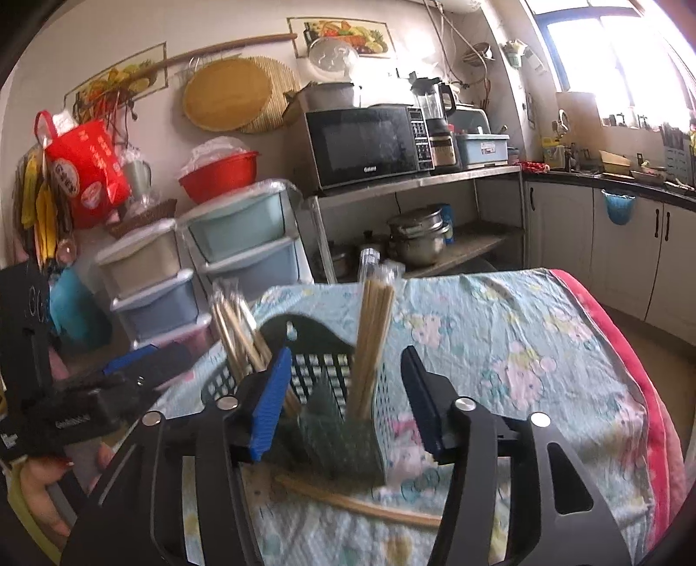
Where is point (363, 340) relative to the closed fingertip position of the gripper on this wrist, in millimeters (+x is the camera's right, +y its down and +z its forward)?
(13, 8, 87)

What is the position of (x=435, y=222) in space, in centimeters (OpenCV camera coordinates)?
(34.2, -24.4, 96.2)

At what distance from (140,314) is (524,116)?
2240 millimetres

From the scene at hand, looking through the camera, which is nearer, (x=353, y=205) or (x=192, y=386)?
(x=192, y=386)

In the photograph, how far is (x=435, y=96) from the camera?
2.835 feet

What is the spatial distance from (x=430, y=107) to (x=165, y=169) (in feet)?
3.67

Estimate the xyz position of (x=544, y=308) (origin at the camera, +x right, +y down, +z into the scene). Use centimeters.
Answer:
(36.1, 3.9, 38.6)

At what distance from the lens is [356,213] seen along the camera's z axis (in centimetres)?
122.3

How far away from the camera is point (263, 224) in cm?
76.3

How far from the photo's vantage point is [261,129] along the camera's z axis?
92.7cm

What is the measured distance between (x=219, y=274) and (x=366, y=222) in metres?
0.75

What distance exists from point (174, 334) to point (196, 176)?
0.50m

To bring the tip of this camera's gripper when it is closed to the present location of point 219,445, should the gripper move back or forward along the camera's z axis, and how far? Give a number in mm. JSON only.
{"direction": "back", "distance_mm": 70}

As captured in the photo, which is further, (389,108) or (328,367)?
(389,108)

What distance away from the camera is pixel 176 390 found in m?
0.40

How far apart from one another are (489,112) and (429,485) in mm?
1944

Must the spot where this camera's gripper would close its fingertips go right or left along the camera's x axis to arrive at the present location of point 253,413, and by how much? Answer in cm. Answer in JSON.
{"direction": "left", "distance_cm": 3.1}

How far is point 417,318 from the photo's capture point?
1.541 feet

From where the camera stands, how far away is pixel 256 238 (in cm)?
76.9

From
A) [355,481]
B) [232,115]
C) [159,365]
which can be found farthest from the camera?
[232,115]

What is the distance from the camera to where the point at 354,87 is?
2.332 feet

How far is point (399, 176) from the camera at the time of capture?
878 millimetres

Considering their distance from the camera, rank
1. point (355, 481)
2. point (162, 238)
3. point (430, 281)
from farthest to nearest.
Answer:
point (162, 238), point (430, 281), point (355, 481)

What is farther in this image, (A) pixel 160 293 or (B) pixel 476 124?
(B) pixel 476 124

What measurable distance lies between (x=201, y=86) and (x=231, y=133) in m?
0.28

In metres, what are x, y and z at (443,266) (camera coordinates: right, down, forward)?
(0.392, -0.079, 1.026)

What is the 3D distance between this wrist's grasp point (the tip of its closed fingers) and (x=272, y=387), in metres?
0.04
